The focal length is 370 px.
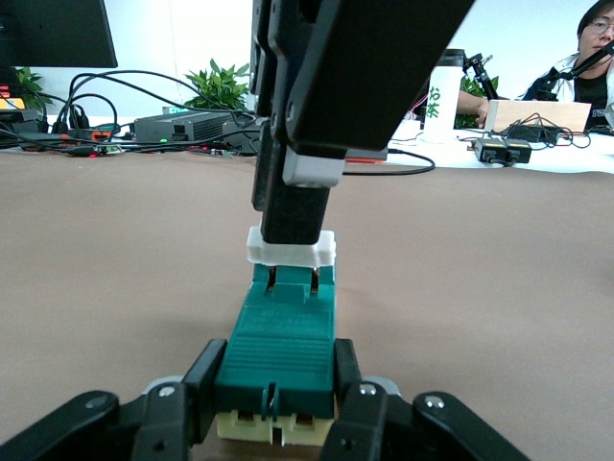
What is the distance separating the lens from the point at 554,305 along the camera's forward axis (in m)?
0.23

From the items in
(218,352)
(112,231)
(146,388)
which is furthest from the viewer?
(112,231)

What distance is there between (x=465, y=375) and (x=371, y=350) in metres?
0.05

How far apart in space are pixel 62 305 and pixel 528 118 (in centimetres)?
116.5

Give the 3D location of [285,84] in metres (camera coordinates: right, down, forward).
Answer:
(-0.009, -0.057, 0.141)

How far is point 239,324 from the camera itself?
15.8 centimetres

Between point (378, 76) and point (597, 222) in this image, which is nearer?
point (378, 76)

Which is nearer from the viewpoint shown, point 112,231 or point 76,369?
point 76,369

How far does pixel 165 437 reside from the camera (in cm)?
8.6

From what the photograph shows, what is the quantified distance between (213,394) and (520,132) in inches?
42.29

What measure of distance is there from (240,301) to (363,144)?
0.453 ft

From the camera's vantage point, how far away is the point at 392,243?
12.63 inches

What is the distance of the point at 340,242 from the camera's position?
12.63 inches

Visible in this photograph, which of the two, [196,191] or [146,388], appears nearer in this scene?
[146,388]

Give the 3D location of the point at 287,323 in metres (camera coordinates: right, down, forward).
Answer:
(-0.010, 0.038, 0.159)

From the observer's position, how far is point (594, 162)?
2.380ft

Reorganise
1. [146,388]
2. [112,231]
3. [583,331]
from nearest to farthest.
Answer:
[146,388] → [583,331] → [112,231]

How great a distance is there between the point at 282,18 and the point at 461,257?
23.3 centimetres

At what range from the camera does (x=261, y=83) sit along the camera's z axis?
16.9cm

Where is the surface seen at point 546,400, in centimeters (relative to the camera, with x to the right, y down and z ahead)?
(10.6, 7.4, 16.4)

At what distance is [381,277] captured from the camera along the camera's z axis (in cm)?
26.6

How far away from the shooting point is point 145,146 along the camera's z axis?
2.157 feet

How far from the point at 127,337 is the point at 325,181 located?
0.14m
